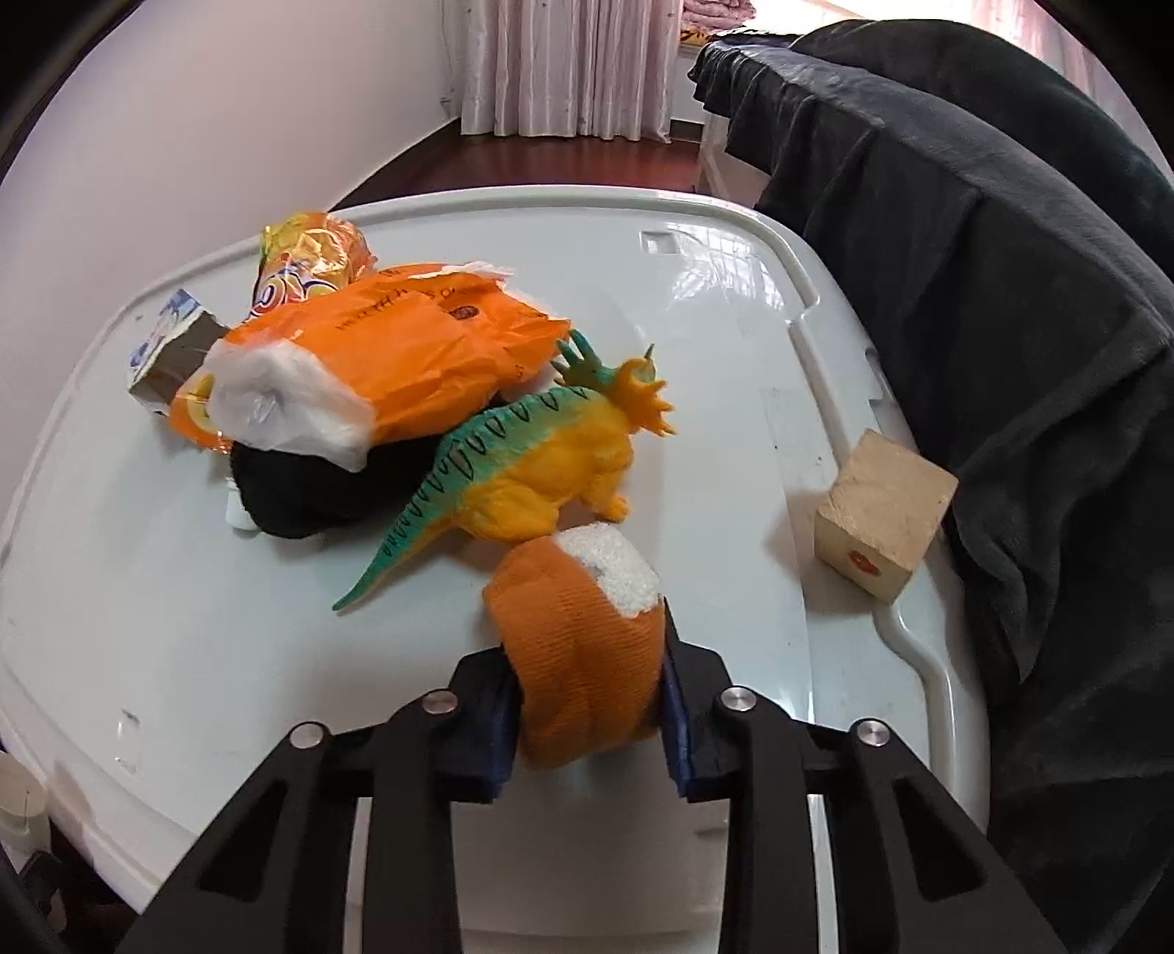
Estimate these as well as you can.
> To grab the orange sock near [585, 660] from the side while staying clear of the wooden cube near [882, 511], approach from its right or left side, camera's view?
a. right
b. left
b.
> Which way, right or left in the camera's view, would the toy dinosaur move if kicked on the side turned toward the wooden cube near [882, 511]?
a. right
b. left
b.
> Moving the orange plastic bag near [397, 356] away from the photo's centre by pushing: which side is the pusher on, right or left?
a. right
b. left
a.
